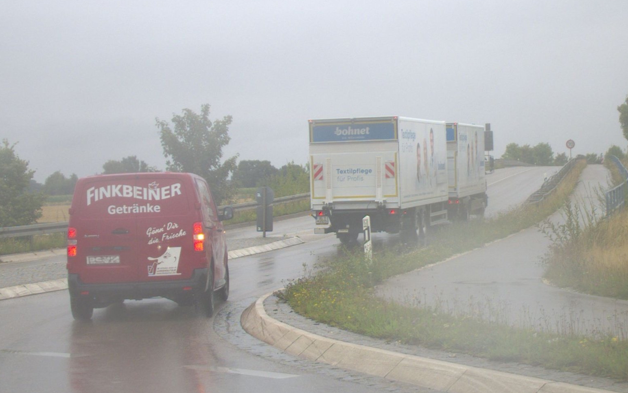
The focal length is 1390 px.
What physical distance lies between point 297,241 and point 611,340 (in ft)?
94.9

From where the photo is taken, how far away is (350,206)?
125 feet

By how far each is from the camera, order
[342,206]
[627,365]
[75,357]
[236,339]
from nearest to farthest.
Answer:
[627,365]
[236,339]
[75,357]
[342,206]

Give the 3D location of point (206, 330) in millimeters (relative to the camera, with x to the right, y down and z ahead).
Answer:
(-1345, 1665, 17554)

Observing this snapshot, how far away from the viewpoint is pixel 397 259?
21.5 metres

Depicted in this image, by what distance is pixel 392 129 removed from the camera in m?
37.7

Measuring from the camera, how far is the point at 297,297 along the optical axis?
18.6 m

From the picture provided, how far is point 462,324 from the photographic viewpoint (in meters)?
13.6

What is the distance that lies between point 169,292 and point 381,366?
6247 mm

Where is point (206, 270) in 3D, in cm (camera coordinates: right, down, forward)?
(-135, 91, 1752)

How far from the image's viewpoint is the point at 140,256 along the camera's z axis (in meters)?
17.3

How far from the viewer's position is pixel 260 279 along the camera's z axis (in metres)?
17.5

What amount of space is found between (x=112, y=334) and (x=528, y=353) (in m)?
7.79

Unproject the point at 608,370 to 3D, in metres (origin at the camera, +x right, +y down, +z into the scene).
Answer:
(2.07, 1.21, 9.77)

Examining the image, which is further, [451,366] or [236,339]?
[236,339]

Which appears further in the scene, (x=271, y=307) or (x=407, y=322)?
(x=271, y=307)

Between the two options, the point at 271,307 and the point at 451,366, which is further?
the point at 271,307

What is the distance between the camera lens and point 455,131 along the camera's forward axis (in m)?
44.2

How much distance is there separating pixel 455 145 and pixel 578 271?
2458 cm

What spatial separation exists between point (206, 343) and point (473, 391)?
7712 millimetres

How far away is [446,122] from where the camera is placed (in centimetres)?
4280

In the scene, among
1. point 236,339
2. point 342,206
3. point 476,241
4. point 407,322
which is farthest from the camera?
point 342,206

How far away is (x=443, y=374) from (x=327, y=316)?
4549 millimetres
